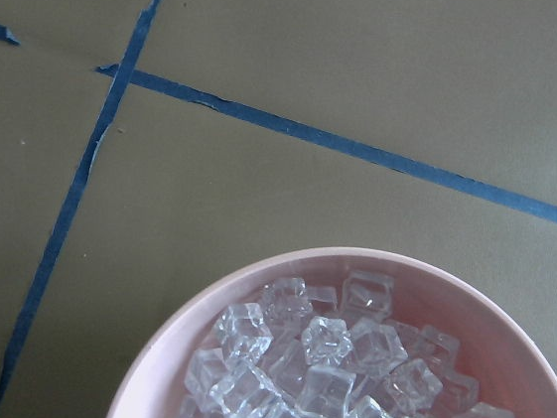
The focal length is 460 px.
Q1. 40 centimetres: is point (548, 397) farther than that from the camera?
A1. no

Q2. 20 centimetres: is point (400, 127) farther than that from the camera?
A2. yes

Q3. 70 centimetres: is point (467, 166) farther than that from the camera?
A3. no

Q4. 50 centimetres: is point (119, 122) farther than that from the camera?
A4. no

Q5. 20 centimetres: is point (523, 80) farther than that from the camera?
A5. yes

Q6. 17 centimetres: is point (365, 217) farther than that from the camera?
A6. yes

